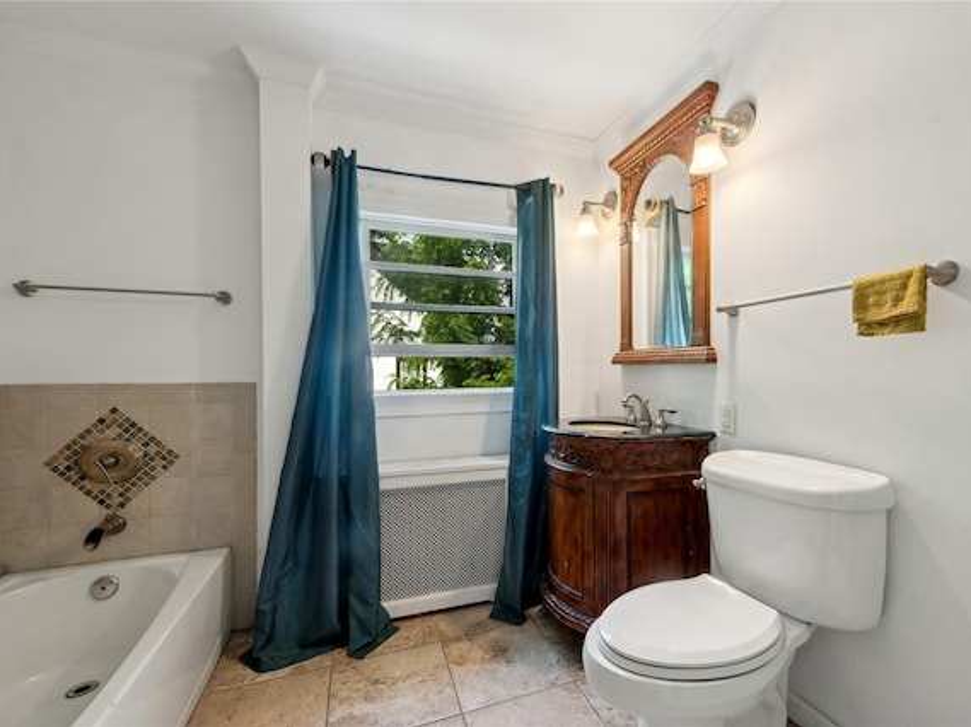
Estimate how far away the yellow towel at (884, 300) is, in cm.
108.2
